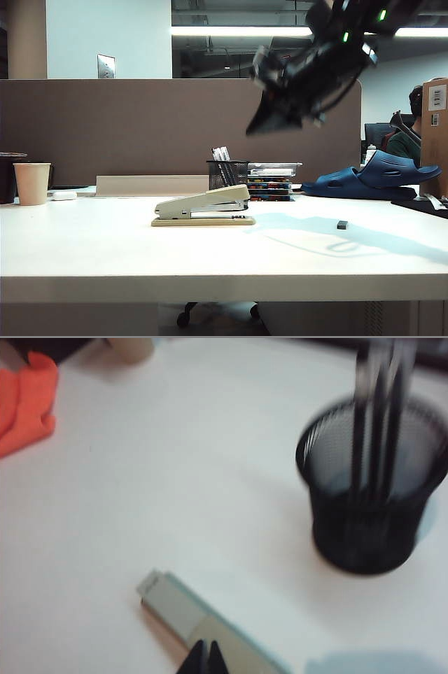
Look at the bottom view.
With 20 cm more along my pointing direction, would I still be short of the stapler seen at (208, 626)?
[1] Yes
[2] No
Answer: [2]
